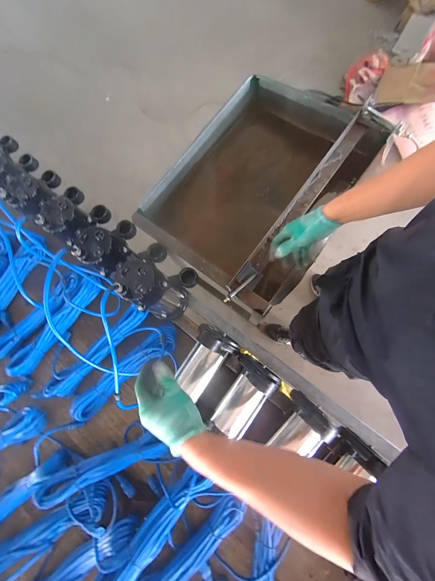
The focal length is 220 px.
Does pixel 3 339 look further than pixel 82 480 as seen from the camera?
Yes

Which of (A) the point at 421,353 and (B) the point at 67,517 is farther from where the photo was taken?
(B) the point at 67,517

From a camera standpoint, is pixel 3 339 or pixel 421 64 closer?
pixel 3 339

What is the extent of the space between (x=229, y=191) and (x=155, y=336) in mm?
646

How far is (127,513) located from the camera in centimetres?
49.7

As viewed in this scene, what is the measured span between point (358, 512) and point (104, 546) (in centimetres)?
58.2

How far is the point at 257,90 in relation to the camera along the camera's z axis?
2.814 feet

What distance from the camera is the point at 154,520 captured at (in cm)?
47.0

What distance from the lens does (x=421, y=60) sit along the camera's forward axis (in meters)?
1.446

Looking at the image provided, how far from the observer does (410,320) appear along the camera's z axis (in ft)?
0.715

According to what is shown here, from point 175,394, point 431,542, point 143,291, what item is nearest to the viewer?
point 431,542

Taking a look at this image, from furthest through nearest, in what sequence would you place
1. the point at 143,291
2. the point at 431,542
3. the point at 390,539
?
the point at 143,291, the point at 390,539, the point at 431,542

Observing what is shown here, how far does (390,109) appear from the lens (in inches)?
56.68

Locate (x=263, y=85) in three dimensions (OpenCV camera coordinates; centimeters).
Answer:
(17.5, -77.7, 85.3)

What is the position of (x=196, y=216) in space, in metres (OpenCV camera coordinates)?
(-0.087, -0.309, 0.924)

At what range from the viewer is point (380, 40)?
5.634 ft

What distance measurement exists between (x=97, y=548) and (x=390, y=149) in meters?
1.340

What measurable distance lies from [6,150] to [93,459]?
1.102 meters

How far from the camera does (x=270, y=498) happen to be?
26.5 centimetres

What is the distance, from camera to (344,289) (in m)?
0.422

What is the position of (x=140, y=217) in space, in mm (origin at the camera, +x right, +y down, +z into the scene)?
(-265, -248, 759)

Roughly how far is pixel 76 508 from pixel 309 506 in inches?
23.21

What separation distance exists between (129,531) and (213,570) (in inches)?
8.53
